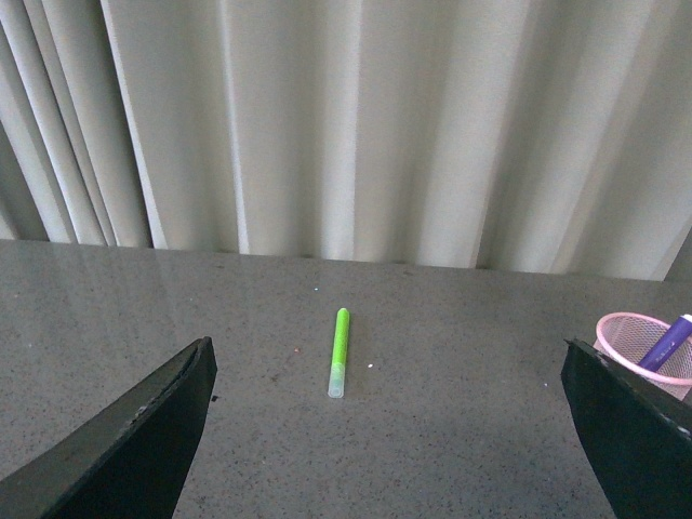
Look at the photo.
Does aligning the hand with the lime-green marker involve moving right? No.
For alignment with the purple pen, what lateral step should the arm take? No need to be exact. 30 cm to the right.
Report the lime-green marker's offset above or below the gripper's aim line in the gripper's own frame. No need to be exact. 26 cm down.
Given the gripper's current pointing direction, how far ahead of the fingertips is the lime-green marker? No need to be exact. 26 cm.
